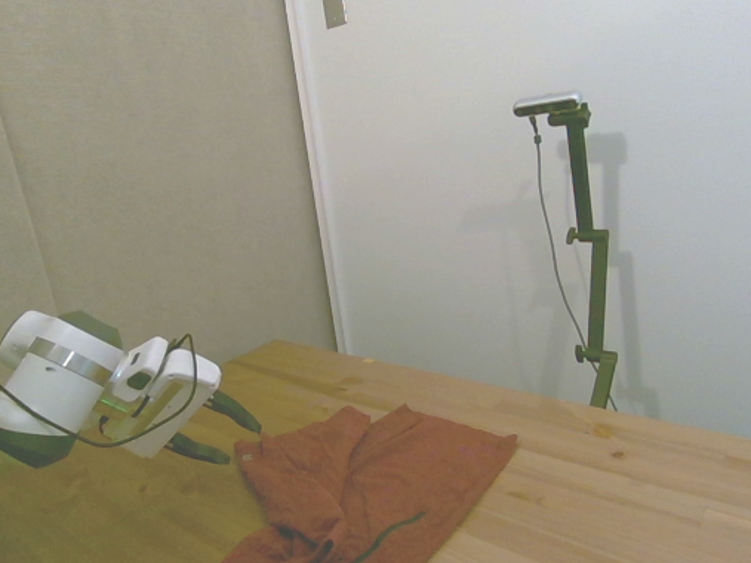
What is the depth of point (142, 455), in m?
0.857
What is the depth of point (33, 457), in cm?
62.9
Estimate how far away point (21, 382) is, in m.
0.642
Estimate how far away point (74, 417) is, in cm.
66.0
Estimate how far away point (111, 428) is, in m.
0.827
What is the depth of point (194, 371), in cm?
77.3
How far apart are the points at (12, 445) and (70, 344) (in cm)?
11.8
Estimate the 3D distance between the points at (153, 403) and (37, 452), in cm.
18.6
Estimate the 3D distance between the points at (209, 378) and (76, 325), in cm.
18.5
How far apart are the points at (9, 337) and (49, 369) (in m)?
0.110
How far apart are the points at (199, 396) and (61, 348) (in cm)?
19.8
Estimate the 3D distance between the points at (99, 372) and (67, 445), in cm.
8.7
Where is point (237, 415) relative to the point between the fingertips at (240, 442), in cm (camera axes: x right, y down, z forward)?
0.5, -5.1, -4.3
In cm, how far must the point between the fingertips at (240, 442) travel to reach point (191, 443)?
7.2
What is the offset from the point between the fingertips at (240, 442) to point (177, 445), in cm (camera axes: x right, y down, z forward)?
-9.1, -0.1, -1.7
